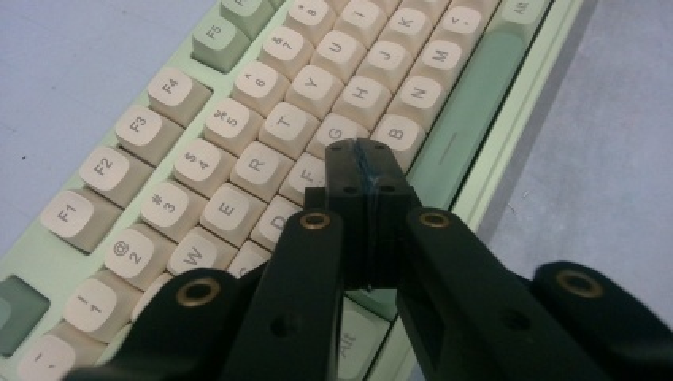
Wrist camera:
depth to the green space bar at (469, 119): 12 cm
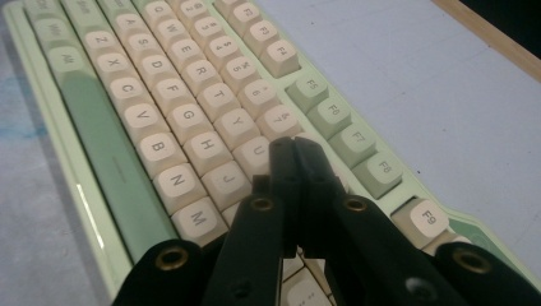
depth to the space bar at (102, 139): 12 cm
